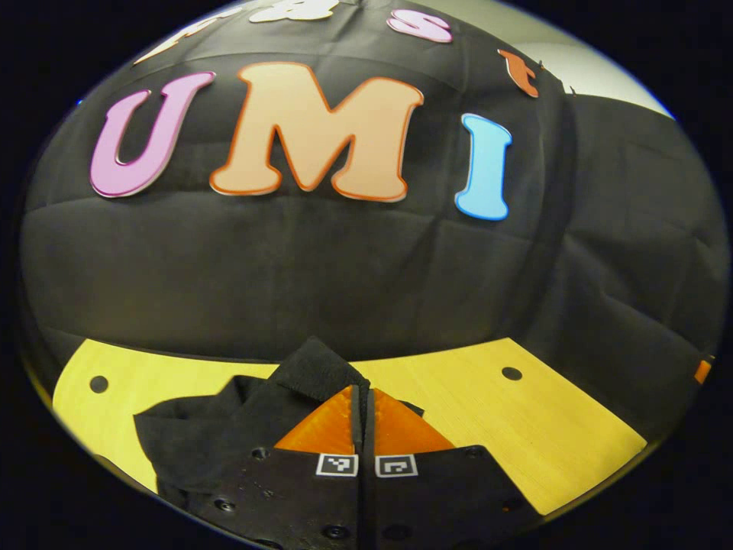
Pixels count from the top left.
How much distance lies between pixel x=549, y=253 and the black garment near x=208, y=435, point to point? Approx. 0.917m.
Give me the depth of the black garment near x=208, y=435. Approx. 0.188m.
Give me the direct distance from pixel x=416, y=163 to pixel x=322, y=297. Approx. 0.326m.
I'd like the distance from the camera to pixel x=416, y=163. Approx. 0.391m.
